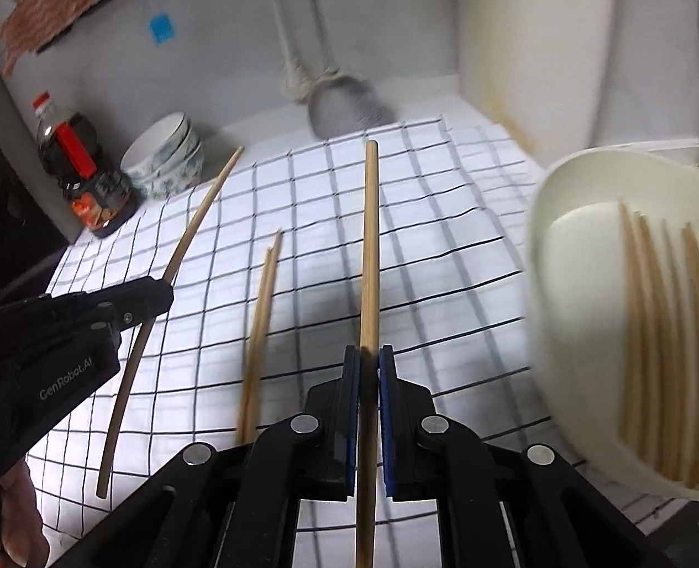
* **the spot at <142, 162> farther than the spot at <239, 338> by (cm):** 7.8
* **the cream round tub at <547, 257> farther than the spot at <579, 446> by (cm):** 8.1
* **the spot at <78, 276> farther than the spot at <321, 400> by (cm):** 30.9
* **the spot at <405, 23> vs the spot at <597, 99> nearer:** spot at <597, 99>
* **3D distance between the spot at <142, 162> and the cream round tub at <547, 257> (cm):** 45.8
* **distance the spot at <579, 446> to the spot at <321, 400> (cm):** 16.7
* **est. distance the spot at <405, 23> to the spot at <597, 99> (cm):** 30.1
* **3D distance between the spot at <239, 338> and the spot at <78, 276> (cm):** 35.1
